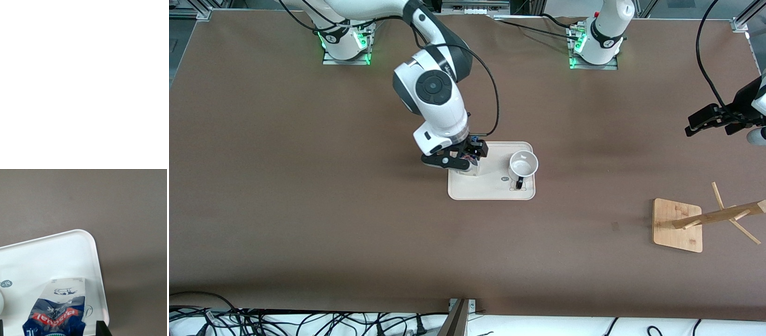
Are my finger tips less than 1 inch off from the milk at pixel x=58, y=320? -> Yep
